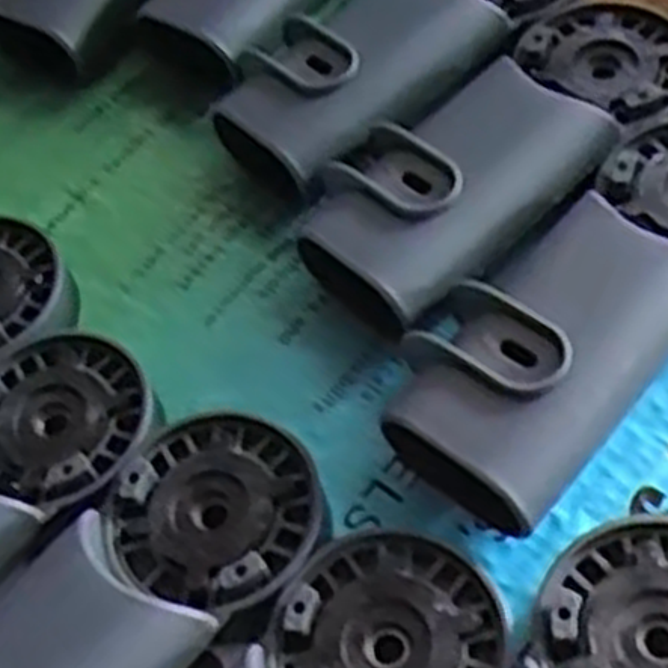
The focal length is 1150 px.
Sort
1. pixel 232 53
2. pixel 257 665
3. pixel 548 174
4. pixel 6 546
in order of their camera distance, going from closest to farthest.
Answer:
pixel 257 665 → pixel 6 546 → pixel 548 174 → pixel 232 53

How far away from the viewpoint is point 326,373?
390 millimetres

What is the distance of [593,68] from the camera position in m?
0.42

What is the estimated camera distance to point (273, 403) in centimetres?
38.7

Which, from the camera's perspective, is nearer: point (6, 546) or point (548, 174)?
point (6, 546)

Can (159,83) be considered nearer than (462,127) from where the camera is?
No

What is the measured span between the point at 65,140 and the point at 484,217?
7.55 inches

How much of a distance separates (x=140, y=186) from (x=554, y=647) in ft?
0.80

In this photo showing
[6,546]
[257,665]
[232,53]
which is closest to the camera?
[257,665]

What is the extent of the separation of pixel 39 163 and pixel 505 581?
0.827 feet

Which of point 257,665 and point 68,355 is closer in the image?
point 257,665

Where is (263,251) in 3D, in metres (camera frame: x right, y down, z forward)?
(-0.026, -0.031, 0.422)

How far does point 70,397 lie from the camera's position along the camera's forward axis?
377 millimetres

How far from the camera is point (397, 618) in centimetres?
31.9

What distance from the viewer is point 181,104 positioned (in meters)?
0.46

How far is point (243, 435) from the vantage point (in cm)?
35.9

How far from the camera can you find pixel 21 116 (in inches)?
18.77

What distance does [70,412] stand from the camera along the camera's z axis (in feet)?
1.23

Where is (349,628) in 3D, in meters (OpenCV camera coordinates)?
(0.004, 0.081, 0.321)

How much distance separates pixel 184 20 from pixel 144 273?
4.06 inches

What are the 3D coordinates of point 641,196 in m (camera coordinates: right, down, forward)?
(0.102, -0.045, 0.381)

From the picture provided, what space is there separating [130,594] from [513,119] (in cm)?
19.8

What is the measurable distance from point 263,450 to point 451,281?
0.08 meters
